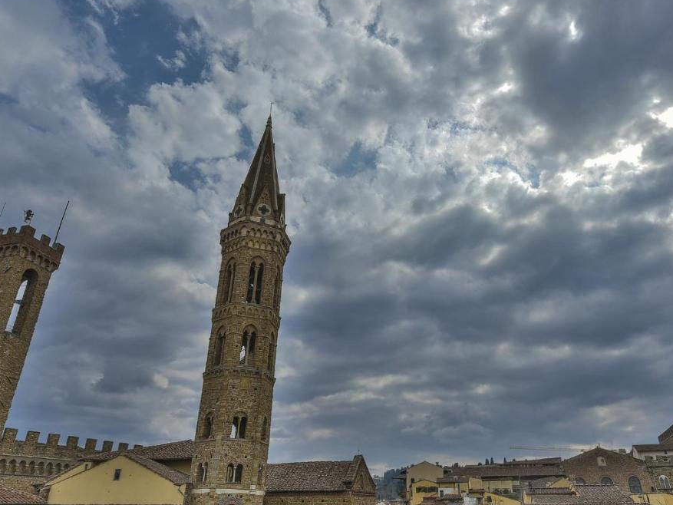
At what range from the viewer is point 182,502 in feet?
94.2

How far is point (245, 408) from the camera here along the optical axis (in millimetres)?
32266

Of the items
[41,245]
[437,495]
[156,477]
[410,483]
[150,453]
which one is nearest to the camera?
[156,477]

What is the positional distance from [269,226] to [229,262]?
4.33 meters

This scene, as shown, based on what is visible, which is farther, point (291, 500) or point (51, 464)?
point (51, 464)

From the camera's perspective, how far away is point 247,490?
3003cm

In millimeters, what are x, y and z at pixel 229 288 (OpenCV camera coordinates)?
(-8210, 2800, 37586)

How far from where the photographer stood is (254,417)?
32.1 m

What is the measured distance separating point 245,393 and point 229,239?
42.4 feet

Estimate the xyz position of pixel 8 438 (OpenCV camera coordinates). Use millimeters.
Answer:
(-26118, 14885, 39560)

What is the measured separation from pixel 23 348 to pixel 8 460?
8959 mm

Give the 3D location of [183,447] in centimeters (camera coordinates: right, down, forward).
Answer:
(-1127, 1453, 3608)

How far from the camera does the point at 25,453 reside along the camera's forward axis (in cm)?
4019

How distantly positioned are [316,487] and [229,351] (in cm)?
1133

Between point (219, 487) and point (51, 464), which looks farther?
point (51, 464)

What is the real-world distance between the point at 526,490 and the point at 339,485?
3262 centimetres

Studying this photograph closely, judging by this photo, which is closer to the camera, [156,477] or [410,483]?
[156,477]

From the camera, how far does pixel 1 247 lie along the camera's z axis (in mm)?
44305

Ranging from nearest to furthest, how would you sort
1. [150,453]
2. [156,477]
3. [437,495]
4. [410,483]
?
1. [156,477]
2. [150,453]
3. [437,495]
4. [410,483]

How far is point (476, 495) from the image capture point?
6166 cm

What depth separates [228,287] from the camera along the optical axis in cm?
3775

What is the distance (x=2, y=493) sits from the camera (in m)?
21.4

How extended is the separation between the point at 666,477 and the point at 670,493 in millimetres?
32660
